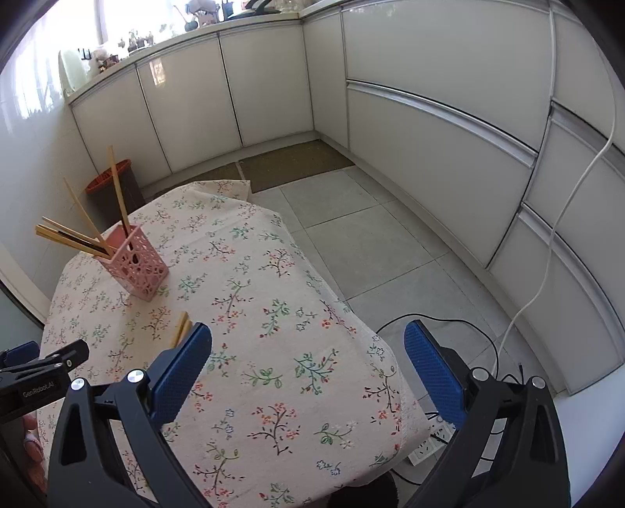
Range to point column 250, row 315, in millimetres? Digits only. -> 288
Judge whether point column 309, row 129 lies more than 3000 mm away from the camera. -> No
Figure out whether point column 197, row 148 or point column 285, row 446 is nearer the camera. -> point column 285, row 446
Which sits in front relative to the camera, point column 427, row 91 or point column 329, row 76? -> point column 427, row 91
What's the distance to point column 446, row 233 from the camera position, in millimetres? Digits only. -> 642
